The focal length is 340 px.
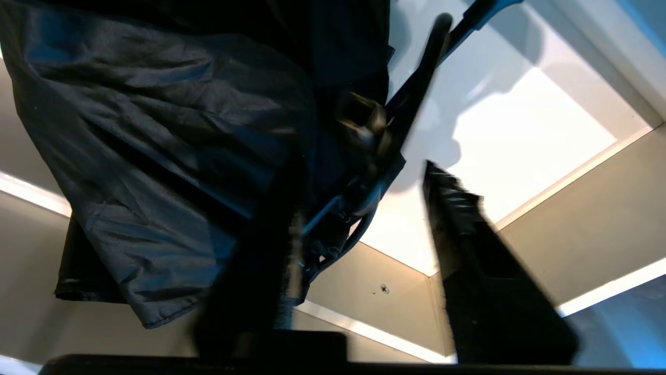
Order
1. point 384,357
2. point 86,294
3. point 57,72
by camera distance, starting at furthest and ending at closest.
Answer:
point 384,357
point 86,294
point 57,72

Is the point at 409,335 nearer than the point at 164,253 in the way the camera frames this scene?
No

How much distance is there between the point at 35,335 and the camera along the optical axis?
0.440ft

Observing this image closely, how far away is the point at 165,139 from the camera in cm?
11.1

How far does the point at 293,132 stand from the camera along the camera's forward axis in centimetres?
11.5

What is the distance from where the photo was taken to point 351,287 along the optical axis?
0.755 ft

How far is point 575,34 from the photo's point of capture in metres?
0.15

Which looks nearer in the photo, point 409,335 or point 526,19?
point 526,19

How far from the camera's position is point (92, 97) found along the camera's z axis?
4.08 inches

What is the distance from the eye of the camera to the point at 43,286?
5.72 inches

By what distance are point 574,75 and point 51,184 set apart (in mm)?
265

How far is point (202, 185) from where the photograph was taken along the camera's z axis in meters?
0.12

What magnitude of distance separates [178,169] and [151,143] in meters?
0.01

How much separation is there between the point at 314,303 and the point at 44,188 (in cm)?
15.4

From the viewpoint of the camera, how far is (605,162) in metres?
0.20

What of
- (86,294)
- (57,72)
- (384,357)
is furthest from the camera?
(384,357)

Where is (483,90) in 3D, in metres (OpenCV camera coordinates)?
(0.078, -0.052, 0.174)

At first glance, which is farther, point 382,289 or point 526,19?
point 382,289

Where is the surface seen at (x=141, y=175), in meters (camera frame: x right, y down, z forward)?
(-0.065, -0.005, 0.113)

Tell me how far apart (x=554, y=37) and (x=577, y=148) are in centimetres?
7.2

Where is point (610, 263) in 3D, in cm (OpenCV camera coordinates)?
(13.8, 3.7, 16.4)

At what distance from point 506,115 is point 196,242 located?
16.8 centimetres

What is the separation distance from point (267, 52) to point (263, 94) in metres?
0.01
